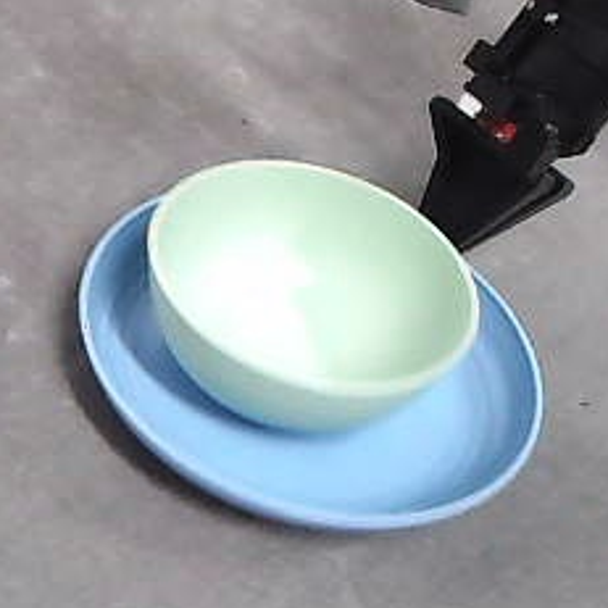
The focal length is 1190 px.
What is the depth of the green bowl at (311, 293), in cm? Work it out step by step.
Actual span ≈ 13.9 cm
Edge pixels: (153, 296), (475, 296)
Span in pixels = 475 - 153 = 322 px
Depth = focal length × actual span / span in pixels = 1190 × 13.9 / 322 = 51.4 cm
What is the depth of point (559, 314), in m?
0.585
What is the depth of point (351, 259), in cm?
54.9
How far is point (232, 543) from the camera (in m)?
0.459
